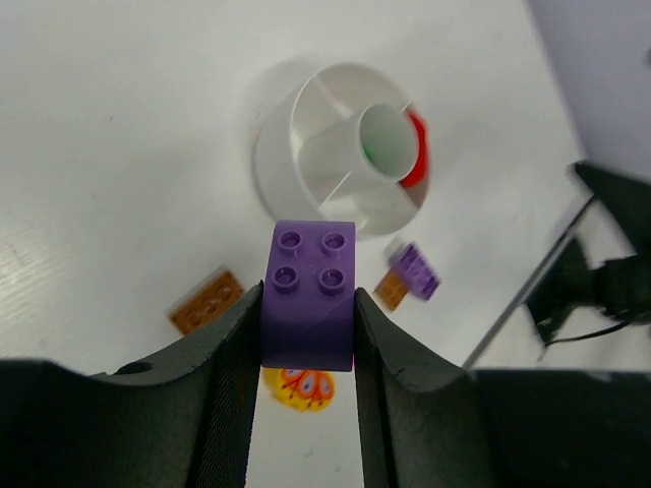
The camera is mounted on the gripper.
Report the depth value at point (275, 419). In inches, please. I'd say 14.6 inches.
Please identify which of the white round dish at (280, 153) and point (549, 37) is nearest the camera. Going with the white round dish at (280, 153).
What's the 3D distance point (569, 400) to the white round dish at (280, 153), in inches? Around 11.6 inches.
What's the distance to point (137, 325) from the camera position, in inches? Point (137, 325) sits about 12.3 inches away.
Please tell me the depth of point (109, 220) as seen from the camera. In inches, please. Depth: 12.1 inches.
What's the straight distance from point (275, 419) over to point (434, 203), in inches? Around 12.4 inches.
